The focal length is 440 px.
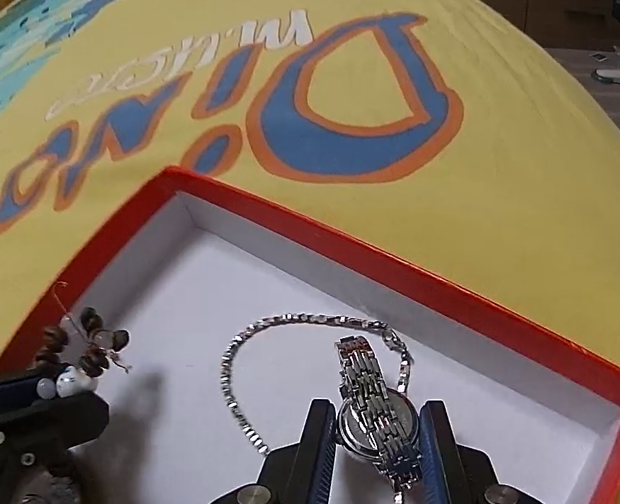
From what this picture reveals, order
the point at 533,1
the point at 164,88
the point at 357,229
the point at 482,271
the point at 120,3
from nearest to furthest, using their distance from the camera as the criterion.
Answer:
1. the point at 482,271
2. the point at 357,229
3. the point at 164,88
4. the point at 120,3
5. the point at 533,1

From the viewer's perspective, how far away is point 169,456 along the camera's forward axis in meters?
0.145

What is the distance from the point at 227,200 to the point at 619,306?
0.169 m

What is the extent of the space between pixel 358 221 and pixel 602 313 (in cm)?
11.2

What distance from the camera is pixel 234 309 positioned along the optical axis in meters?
0.180

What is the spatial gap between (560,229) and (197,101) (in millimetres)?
245

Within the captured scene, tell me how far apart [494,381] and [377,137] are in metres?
0.147

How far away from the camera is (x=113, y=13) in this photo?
0.668 metres

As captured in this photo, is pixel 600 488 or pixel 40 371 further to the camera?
pixel 40 371

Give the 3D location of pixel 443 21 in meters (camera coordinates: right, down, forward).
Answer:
(0.114, -0.217, 0.351)

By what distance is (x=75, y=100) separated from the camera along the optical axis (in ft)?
1.260

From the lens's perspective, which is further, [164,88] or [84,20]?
[84,20]

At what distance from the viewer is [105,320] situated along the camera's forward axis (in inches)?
7.37

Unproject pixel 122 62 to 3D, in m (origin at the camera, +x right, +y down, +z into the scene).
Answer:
(-0.218, -0.217, 0.433)

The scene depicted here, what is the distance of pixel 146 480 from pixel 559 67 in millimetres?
409

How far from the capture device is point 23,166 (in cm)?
32.4

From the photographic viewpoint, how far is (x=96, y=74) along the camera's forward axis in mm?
429

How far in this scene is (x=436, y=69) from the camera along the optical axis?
278 millimetres

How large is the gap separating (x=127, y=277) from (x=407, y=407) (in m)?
0.141

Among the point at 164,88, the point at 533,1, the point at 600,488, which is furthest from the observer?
the point at 533,1

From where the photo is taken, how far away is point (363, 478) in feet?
0.413

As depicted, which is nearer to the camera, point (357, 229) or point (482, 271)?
point (482, 271)

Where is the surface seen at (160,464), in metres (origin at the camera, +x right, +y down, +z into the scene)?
(-0.059, 0.077, 0.144)
